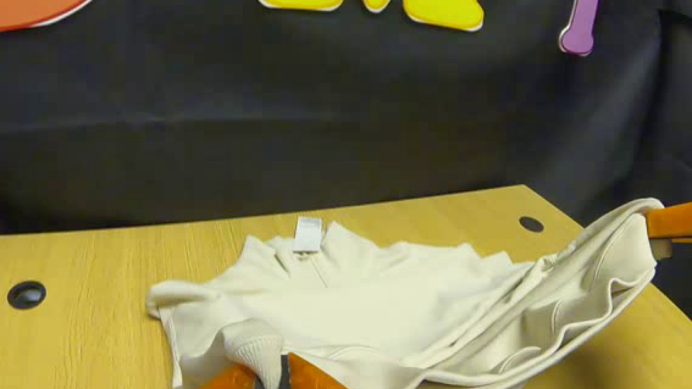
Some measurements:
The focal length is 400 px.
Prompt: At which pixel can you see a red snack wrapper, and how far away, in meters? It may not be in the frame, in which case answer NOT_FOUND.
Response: NOT_FOUND

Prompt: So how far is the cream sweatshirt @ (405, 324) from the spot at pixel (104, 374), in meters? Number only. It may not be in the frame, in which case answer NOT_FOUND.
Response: 0.311

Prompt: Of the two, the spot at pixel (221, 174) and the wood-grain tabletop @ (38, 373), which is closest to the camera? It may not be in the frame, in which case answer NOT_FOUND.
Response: wood-grain tabletop @ (38, 373)

